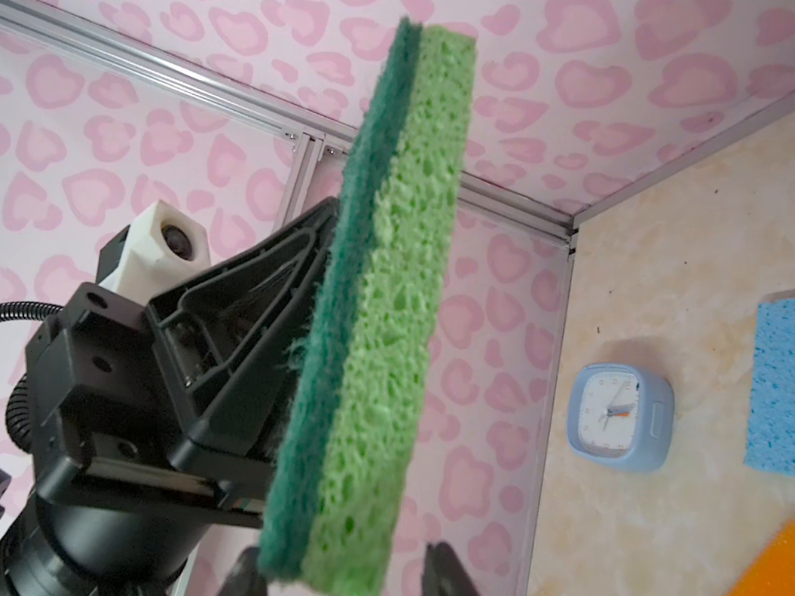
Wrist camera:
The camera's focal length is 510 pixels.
Input: Judging by the image, how wide do you think the green sponge seen at (343, 456) is?
Output: Around 23 millimetres across.
Input: Width of the small light-blue clock seen at (620, 405) please.
Output: 95 millimetres, roughly.
Input: depth from camera for the small light-blue clock seen at (620, 405)
Output: Its depth is about 479 millimetres.
Input: What would a ruler say the green sponge seen at (343, 456) is, lengthwise?
Output: around 114 millimetres
Input: Let me know the depth of the green sponge seen at (343, 456).
Output: Looks like 89 millimetres.
